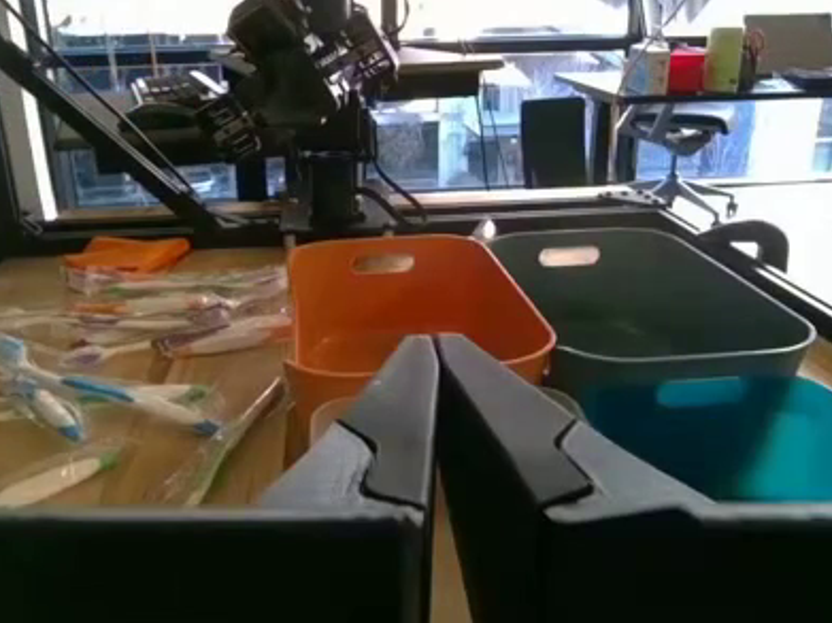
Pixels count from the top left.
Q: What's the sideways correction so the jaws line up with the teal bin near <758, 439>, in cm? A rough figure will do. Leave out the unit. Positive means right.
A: +19
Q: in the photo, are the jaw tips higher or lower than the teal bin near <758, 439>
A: higher
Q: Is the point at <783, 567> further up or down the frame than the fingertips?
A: down
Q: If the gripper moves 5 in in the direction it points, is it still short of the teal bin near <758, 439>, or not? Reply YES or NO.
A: YES
